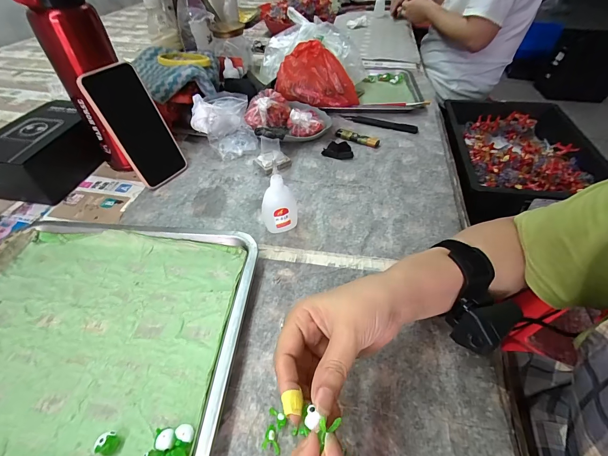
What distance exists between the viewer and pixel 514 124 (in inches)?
34.12

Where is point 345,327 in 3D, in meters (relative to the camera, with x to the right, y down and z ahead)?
(0.029, 0.068, 0.210)

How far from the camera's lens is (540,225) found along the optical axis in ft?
0.936

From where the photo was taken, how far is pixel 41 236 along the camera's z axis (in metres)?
0.384

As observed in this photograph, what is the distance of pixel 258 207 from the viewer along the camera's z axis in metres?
0.437

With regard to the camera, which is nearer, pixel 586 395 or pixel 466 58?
pixel 586 395

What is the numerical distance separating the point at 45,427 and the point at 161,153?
1.157 ft

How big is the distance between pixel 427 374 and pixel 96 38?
0.550 metres

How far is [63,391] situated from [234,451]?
0.165 meters

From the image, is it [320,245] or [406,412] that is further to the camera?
[320,245]

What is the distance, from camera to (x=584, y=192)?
0.261m

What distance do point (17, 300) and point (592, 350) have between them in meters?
0.543

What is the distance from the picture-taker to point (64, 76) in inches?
15.71

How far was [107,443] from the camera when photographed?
0.767ft

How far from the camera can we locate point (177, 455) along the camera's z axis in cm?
23.0

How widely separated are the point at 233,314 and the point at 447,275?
0.205 m

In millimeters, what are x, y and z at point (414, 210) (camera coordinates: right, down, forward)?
(153, -25, 422)

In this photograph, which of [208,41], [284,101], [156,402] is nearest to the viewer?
[156,402]

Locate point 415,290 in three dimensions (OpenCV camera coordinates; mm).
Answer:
(91, 51, 248)

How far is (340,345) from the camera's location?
203 millimetres

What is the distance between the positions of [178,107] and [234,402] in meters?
0.485

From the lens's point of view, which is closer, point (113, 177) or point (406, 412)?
point (406, 412)

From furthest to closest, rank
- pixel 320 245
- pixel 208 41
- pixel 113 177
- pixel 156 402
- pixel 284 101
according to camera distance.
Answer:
pixel 208 41, pixel 284 101, pixel 113 177, pixel 320 245, pixel 156 402
